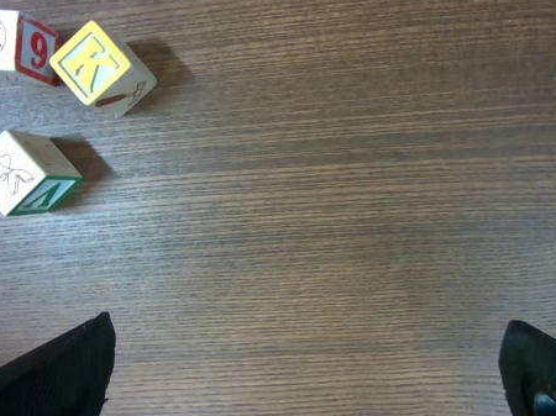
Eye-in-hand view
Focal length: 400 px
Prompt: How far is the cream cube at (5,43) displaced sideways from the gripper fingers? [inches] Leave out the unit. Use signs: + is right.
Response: -6

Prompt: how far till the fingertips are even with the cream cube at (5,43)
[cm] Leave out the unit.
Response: 13

